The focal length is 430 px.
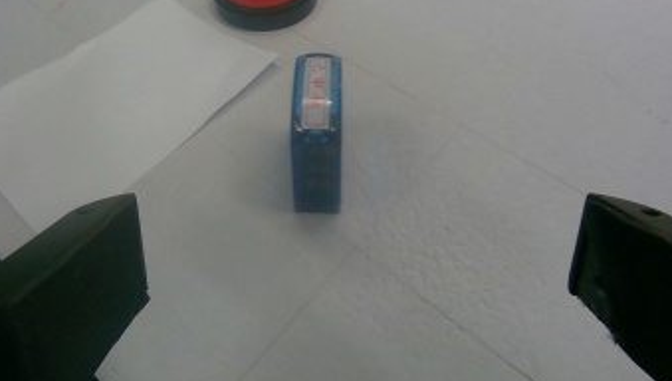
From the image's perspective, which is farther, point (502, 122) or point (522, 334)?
point (502, 122)

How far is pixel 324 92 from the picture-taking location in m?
0.164

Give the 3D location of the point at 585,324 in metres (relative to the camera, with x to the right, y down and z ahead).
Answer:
(0.100, 0.054, 0.178)

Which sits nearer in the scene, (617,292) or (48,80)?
(617,292)

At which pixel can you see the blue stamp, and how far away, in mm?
[318, 129], 158 mm

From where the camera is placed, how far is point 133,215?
0.086m

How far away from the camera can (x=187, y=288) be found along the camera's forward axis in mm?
183

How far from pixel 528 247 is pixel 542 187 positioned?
0.034 metres

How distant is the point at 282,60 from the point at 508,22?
0.476 ft

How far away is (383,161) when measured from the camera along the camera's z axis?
218 millimetres

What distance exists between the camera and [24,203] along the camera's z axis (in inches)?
7.97

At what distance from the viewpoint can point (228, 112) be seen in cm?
23.3

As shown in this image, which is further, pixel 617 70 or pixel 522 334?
pixel 617 70

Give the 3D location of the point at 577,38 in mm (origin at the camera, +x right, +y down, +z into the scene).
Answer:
(148, -93, 268)

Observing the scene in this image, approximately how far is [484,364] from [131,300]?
137 millimetres

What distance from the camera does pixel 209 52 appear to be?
0.840ft

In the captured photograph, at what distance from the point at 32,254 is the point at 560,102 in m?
0.251

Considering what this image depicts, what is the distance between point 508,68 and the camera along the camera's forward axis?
0.253m
